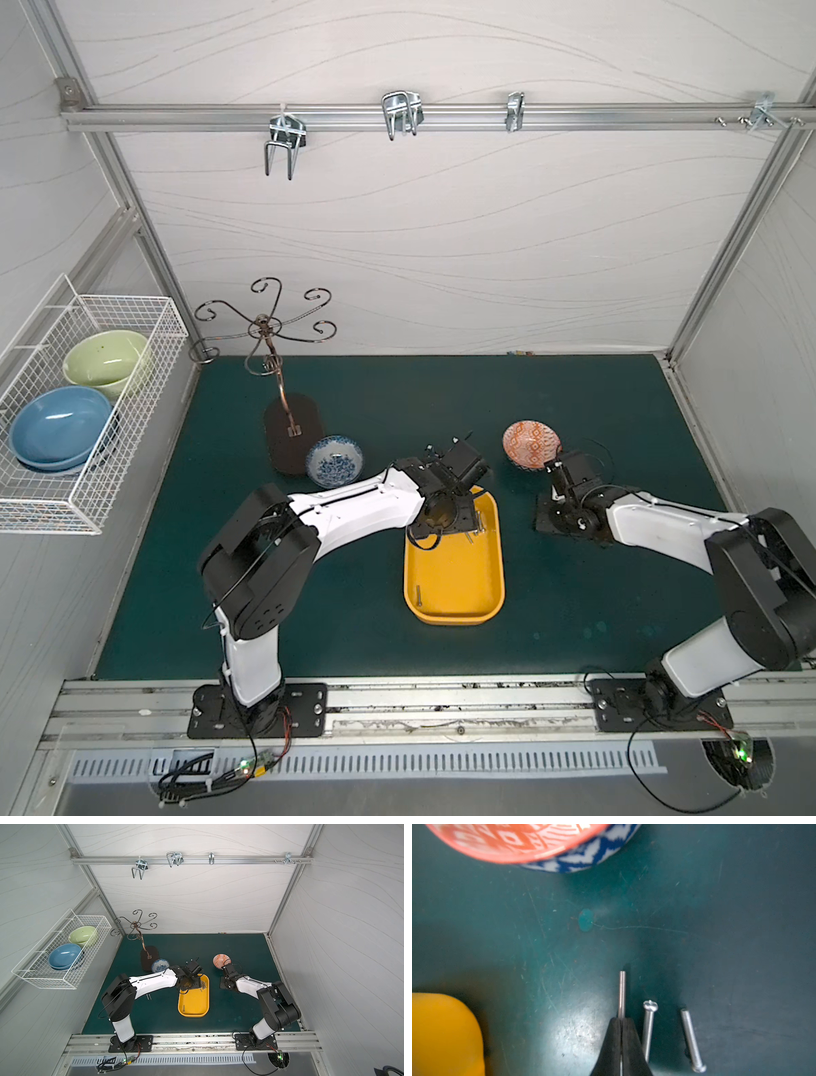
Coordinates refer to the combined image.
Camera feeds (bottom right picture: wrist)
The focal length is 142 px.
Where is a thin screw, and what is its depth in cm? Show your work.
Position in the image: (622, 994)
Opposite edges: (621, 1018), (623, 971)
Size in the image = √((623 − 621)² + (1018 − 971)²) = 47 px
True size ≈ 3.0 cm
Depth = focal length × true size / size in the image = 142 × 3.0 / 47 = 9.1 cm
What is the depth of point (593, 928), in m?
0.102
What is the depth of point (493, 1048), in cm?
11.6
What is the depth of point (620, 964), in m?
0.099
